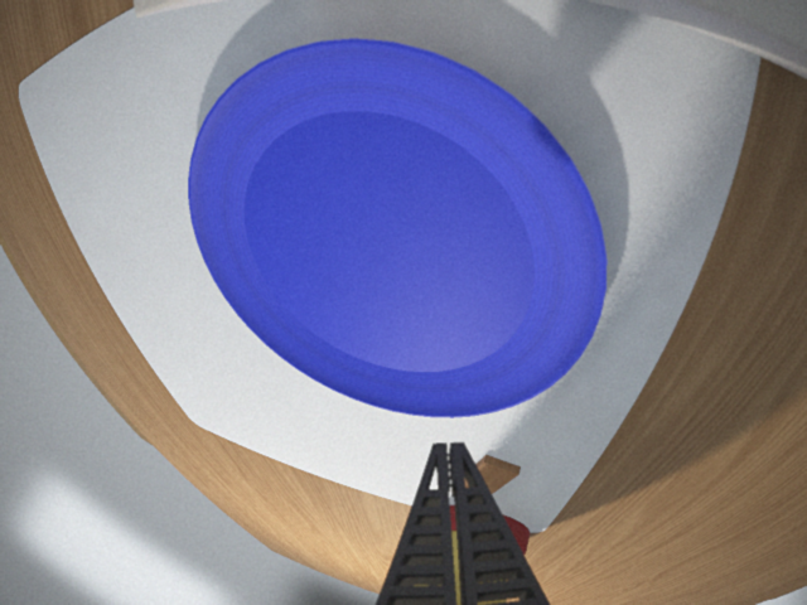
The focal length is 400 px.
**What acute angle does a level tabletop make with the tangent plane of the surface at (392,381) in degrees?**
20

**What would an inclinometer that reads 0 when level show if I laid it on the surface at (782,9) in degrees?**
0

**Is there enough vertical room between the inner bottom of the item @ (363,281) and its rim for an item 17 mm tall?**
no

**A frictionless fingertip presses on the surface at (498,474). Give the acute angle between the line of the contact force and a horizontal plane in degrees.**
89

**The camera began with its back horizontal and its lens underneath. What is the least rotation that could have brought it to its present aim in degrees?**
46

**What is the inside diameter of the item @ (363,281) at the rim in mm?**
158

